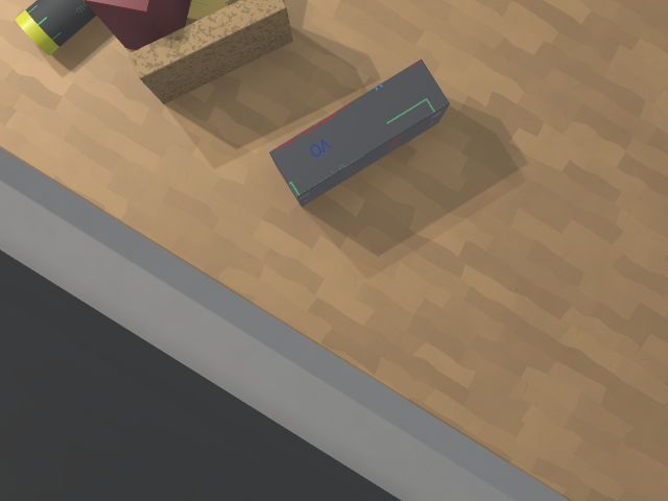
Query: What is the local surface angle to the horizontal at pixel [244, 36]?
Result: 90°
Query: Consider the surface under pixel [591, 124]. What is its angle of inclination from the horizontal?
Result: 0°
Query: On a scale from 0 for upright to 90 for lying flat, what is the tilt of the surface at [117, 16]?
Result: 0°
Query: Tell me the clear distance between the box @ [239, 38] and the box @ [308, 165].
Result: 10.8 cm
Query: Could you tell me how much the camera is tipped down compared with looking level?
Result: 87°
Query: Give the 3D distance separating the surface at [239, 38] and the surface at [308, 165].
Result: 14.5 cm
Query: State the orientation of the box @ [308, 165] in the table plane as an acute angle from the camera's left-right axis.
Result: 32°
